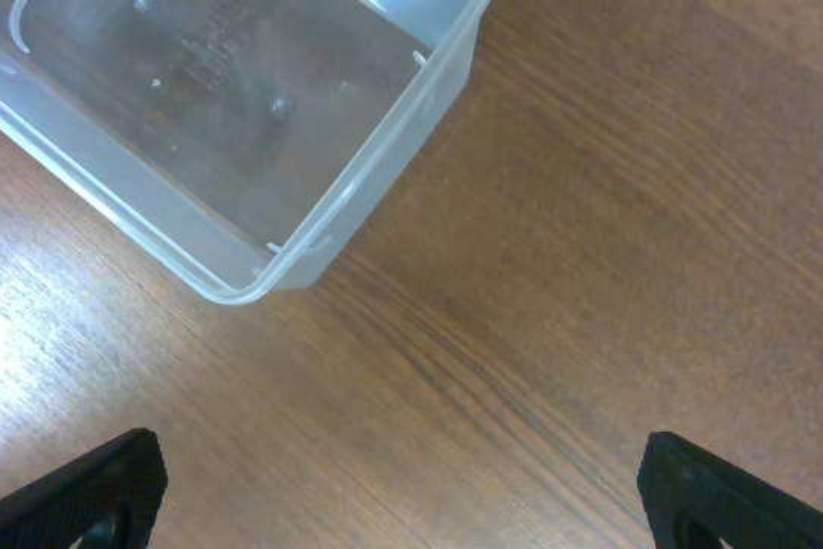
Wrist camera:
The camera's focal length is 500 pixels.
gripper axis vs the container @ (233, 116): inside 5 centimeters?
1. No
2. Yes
1.
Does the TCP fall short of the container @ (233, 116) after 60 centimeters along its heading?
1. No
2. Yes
1.
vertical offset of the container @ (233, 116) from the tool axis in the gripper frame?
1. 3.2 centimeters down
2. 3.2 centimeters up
2.
